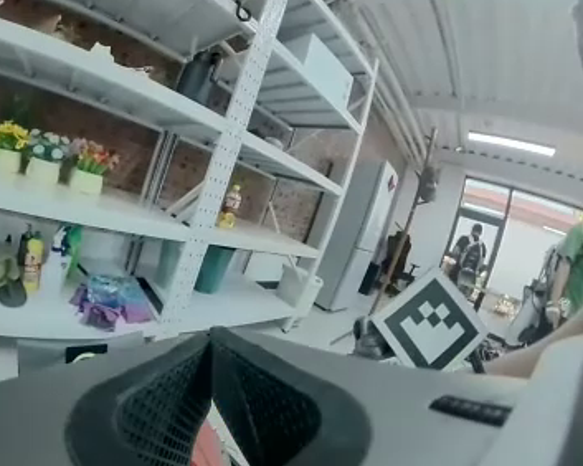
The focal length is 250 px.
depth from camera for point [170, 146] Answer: 1.219m
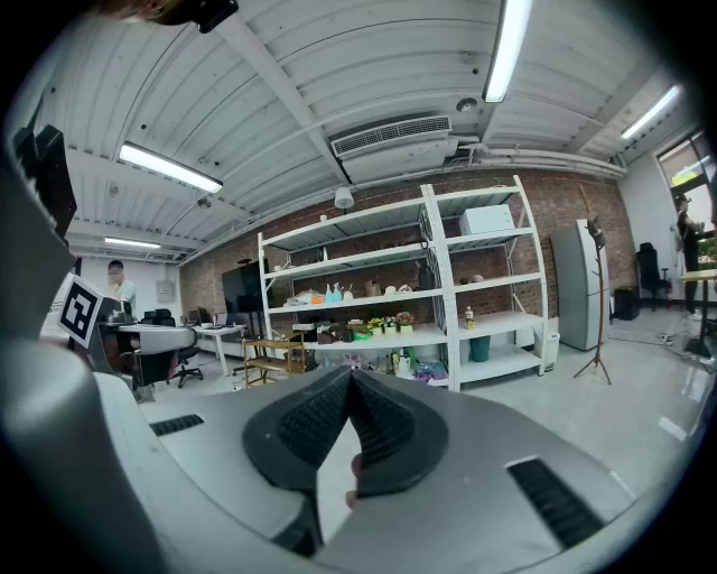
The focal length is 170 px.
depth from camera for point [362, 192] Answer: 2.257m
